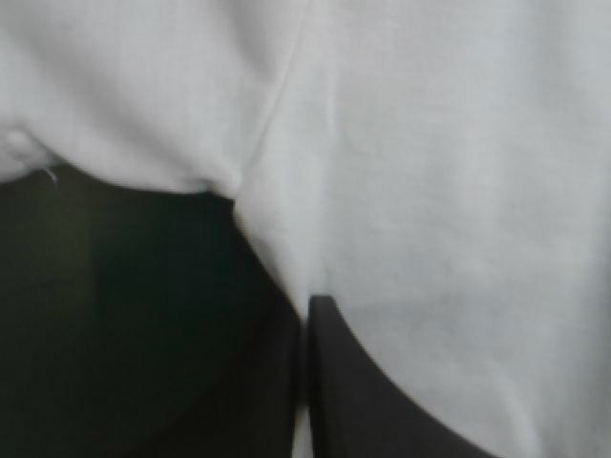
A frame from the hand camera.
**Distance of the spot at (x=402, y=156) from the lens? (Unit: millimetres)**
About 116 mm.

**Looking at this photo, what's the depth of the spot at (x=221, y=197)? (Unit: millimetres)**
About 114 mm.

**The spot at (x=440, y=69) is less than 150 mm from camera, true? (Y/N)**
Y.

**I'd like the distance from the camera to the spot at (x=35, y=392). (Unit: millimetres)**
About 124 mm.

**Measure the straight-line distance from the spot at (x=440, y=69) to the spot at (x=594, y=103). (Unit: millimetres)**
About 39 mm.

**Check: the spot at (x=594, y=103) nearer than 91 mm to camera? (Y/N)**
N.

